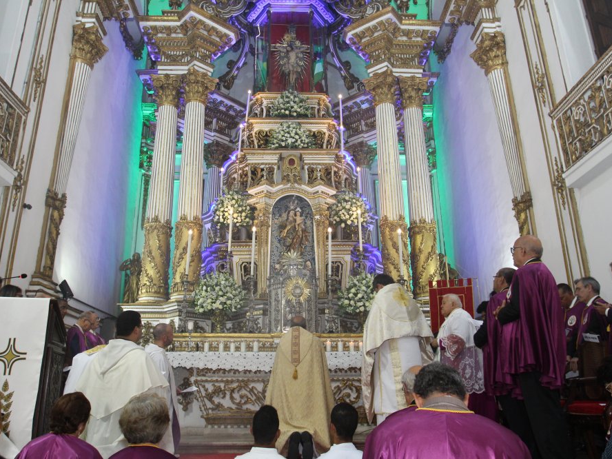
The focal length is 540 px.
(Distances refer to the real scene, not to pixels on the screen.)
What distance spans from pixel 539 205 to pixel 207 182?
7.76 m

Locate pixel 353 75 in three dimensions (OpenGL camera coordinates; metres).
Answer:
(1.19, 3.89, -13.63)

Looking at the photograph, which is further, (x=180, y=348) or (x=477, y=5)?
(x=477, y=5)

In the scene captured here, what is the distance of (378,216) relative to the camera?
12.7 metres

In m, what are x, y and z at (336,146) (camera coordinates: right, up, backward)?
(0.65, 1.75, -11.38)

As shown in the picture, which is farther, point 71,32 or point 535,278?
point 71,32

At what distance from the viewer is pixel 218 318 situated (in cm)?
828

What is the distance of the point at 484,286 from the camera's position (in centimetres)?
983

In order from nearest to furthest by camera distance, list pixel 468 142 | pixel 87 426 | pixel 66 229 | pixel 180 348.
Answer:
pixel 87 426
pixel 180 348
pixel 66 229
pixel 468 142

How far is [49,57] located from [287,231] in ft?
15.2

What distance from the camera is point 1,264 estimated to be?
695cm

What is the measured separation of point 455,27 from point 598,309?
840cm

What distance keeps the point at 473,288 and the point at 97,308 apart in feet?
22.9

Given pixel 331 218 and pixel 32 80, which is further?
pixel 331 218

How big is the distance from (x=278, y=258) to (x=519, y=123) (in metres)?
4.53

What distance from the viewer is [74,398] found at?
9.35ft

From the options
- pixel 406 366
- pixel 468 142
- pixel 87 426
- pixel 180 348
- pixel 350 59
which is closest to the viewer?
pixel 87 426

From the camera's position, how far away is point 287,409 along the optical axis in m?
5.51

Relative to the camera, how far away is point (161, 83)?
11.1 meters

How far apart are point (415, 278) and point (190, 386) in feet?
16.7

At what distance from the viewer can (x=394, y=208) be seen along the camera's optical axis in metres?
10.1

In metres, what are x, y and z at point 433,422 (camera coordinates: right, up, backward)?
(0.48, -0.72, -2.03)

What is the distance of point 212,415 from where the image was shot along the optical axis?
6.34m
